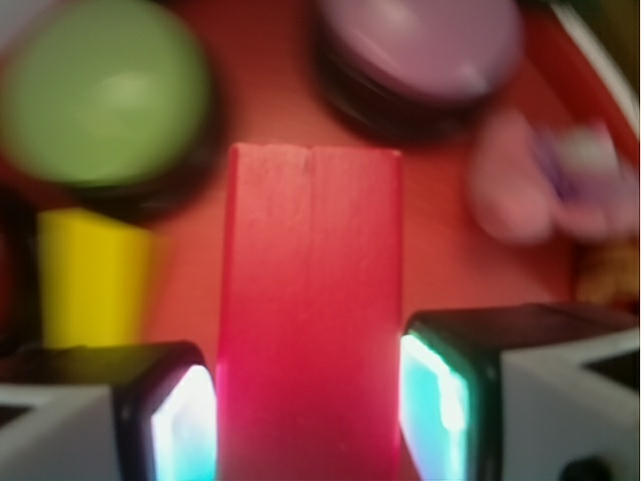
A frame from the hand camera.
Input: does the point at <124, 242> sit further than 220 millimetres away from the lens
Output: no
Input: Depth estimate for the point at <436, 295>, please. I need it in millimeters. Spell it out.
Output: one hundred thirty-four millimetres
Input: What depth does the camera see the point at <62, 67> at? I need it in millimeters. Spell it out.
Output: one hundred seven millimetres
